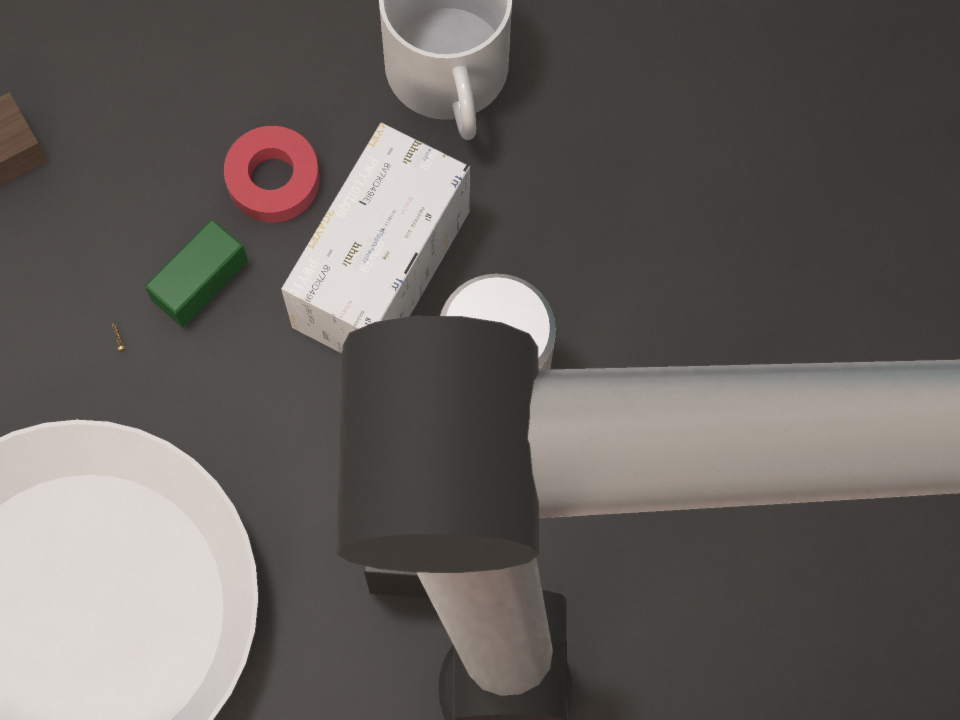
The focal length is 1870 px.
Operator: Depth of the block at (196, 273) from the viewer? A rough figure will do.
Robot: 126 centimetres
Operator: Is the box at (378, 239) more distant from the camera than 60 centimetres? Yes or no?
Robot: yes
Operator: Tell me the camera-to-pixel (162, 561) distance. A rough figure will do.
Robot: 123 centimetres
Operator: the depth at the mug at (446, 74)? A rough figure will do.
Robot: 126 centimetres
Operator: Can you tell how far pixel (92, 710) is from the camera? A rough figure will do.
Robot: 120 centimetres
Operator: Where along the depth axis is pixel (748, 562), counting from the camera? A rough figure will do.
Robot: 124 centimetres
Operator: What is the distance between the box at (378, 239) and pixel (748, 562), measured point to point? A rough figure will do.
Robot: 33 centimetres
